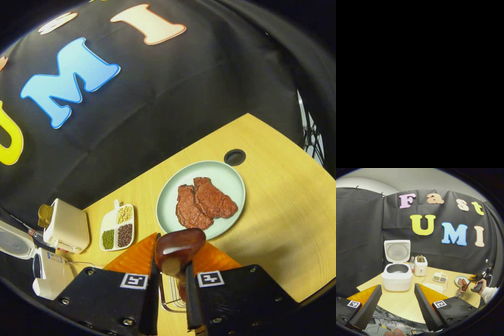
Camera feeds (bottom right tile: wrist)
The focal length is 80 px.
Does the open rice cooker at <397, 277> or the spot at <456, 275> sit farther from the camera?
The spot at <456, 275>.
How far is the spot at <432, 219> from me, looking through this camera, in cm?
95.0 cm.
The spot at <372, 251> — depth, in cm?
98.7 cm.
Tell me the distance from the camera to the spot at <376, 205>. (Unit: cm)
92.2 cm.
